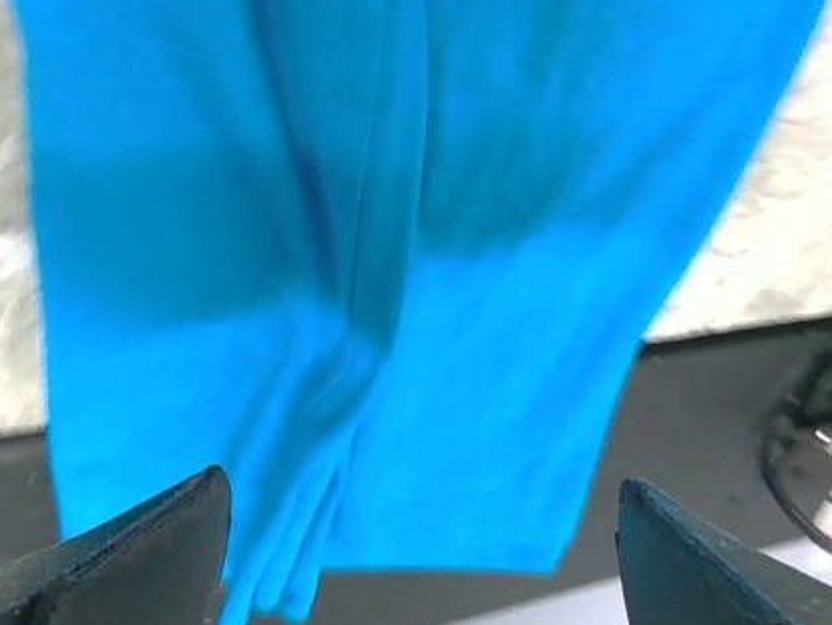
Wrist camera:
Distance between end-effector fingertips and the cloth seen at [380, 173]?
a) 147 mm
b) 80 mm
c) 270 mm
b)
